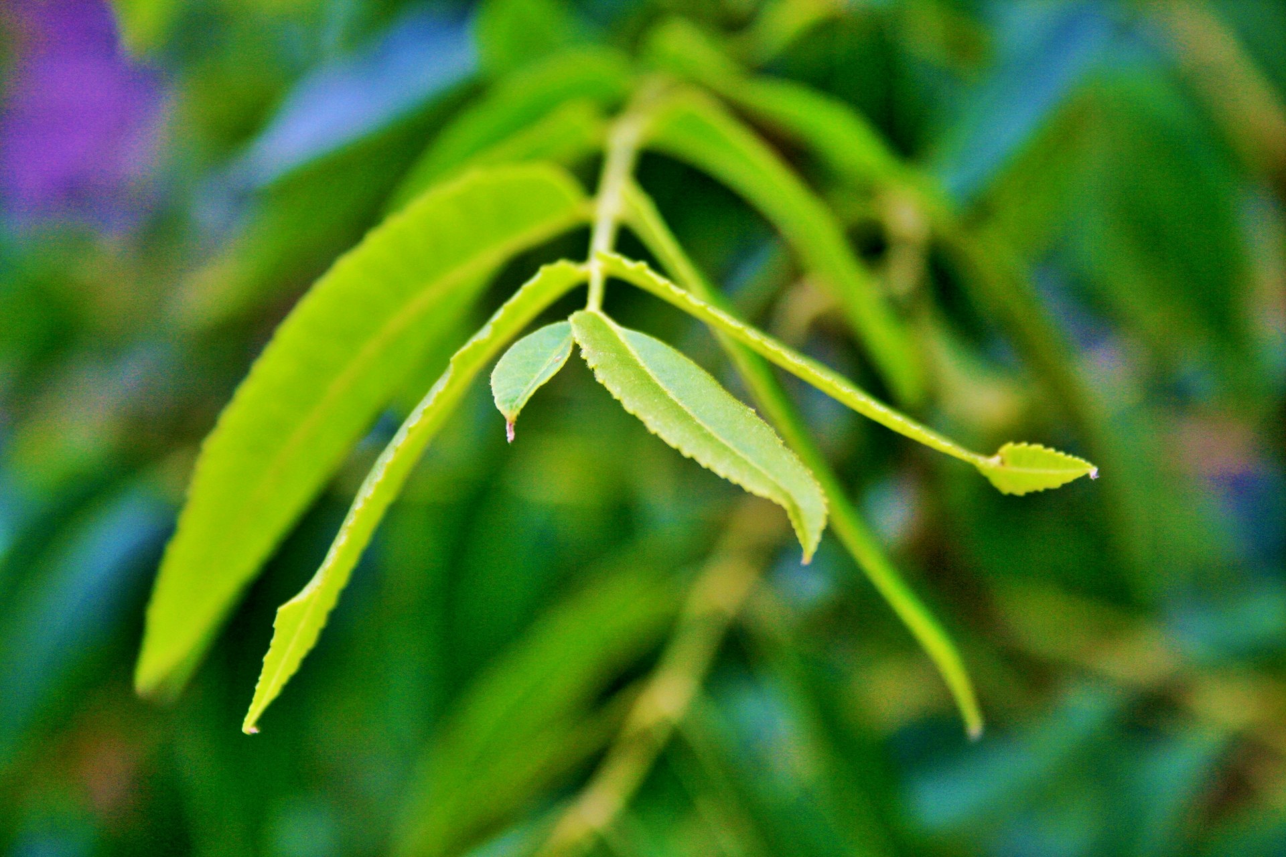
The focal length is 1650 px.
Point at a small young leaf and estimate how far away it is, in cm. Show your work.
Location: (332, 388)
Edges: (135, 685), (525, 165)
Span in the image = sqrt((525 - 135)**2 + (685 - 165)**2) = 650 px
Actual span ~ 6.4 cm
Distance from the camera = focal length * actual span / span in the image = 1650 * 6.4 / 650 = 16.2 cm
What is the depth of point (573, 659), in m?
0.24
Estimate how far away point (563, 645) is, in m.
0.24
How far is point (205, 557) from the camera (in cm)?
16.2
